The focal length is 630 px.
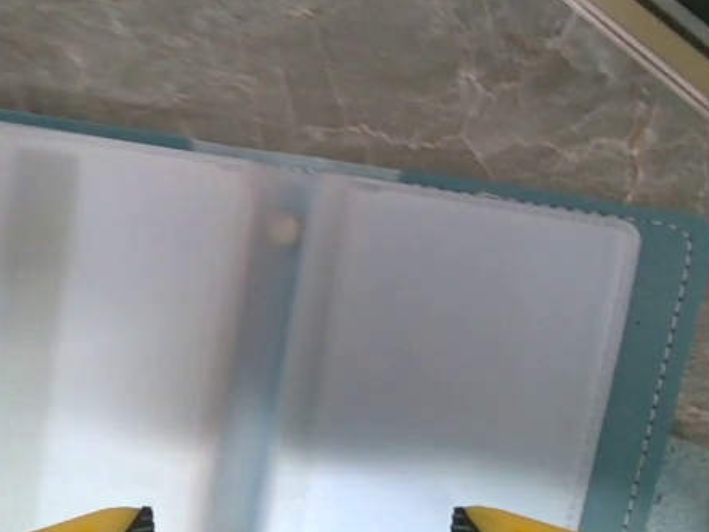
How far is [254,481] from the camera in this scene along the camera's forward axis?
12.6cm

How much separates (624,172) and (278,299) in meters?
0.071

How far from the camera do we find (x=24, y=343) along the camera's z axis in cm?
12.9

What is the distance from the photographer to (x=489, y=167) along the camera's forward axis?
127 mm

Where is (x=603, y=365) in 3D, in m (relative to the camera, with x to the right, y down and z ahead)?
(0.049, 0.020, 0.127)

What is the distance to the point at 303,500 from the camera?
0.125 metres

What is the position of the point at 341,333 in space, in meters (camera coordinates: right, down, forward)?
(-0.003, 0.013, 0.125)

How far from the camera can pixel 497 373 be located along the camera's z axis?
123 millimetres

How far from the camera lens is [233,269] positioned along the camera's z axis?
0.126 meters

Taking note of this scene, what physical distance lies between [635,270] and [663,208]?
1.3cm

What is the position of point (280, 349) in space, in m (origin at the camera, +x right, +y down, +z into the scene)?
(-0.015, 0.017, 0.125)

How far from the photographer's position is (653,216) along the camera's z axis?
0.125 meters

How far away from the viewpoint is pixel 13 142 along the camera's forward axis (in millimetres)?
132

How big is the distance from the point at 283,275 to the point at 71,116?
0.059m

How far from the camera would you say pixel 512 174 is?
5.00 inches

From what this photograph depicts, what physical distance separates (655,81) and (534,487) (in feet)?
0.266

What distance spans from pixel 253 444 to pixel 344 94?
0.240ft

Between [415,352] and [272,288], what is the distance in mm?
31
